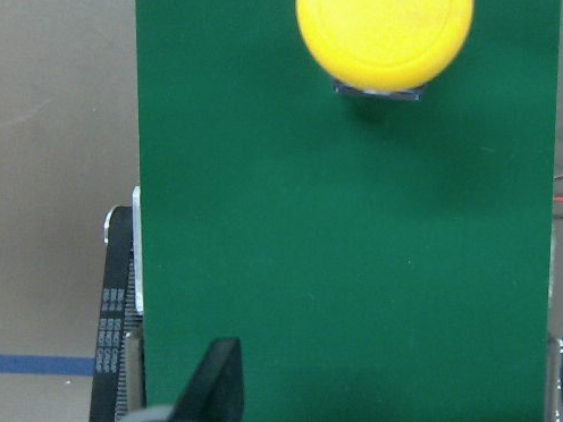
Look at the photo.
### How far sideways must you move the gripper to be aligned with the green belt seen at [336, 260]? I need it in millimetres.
Left: 20 millimetres.

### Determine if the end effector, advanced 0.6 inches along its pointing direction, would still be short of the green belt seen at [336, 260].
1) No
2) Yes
2

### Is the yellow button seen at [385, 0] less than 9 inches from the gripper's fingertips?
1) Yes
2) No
1

